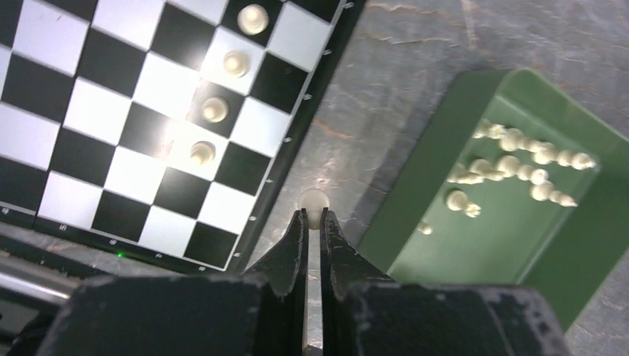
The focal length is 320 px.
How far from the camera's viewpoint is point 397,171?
0.861ft

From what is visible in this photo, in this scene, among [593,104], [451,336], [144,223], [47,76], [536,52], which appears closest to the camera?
[451,336]

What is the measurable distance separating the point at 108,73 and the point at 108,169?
6.1cm

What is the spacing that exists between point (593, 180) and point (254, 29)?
0.325 metres

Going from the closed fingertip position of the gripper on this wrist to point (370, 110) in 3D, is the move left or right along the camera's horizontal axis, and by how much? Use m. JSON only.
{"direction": "right", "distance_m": 0.041}

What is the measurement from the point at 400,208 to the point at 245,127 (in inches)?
4.94

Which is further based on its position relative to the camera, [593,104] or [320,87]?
[593,104]

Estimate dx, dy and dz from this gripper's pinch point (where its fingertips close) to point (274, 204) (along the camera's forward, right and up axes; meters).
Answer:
(0.103, -0.033, -0.002)

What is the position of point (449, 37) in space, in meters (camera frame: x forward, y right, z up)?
(0.238, 0.097, 0.106)

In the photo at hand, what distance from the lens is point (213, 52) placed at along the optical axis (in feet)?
0.651

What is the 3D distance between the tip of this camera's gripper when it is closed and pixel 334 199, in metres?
0.112

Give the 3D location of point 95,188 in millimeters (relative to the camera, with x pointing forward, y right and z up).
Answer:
(210, -148, -7)

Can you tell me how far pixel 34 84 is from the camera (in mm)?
187

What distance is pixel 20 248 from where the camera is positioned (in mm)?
242

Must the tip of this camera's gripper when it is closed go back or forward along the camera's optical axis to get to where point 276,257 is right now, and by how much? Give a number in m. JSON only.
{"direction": "back", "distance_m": 0.058}

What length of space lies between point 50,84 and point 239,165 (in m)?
0.119

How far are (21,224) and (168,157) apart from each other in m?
0.106

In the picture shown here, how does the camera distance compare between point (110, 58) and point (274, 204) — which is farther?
point (274, 204)

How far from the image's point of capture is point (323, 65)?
21.2 cm

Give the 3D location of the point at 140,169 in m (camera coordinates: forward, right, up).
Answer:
(0.211, -0.119, 0.006)

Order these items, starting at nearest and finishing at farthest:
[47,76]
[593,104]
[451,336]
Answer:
1. [451,336]
2. [47,76]
3. [593,104]

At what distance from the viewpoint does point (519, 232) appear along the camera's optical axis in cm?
30.2

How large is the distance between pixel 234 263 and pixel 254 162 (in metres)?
0.081

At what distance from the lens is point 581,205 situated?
297mm

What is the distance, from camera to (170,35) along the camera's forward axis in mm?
192

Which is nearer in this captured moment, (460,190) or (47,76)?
(47,76)

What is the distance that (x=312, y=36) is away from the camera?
0.206 m
